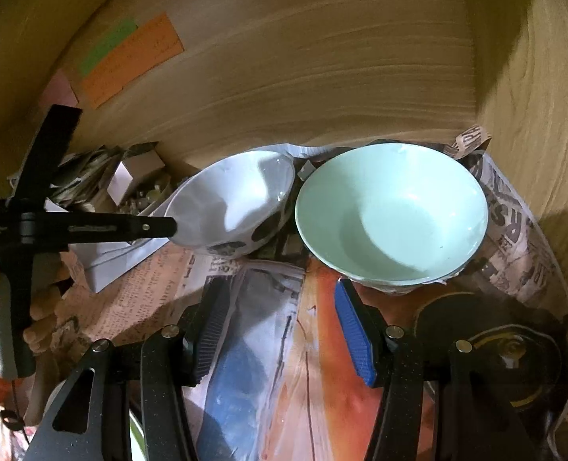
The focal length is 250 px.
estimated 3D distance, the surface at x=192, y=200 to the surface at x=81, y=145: 31.1 cm
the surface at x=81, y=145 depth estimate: 33.0 cm
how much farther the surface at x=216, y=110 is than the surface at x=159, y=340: 19.7 cm
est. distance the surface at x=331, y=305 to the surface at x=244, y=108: 23.2 cm
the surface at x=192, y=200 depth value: 27.3 cm
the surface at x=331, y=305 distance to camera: 17.3 cm
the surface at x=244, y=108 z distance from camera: 26.2 cm
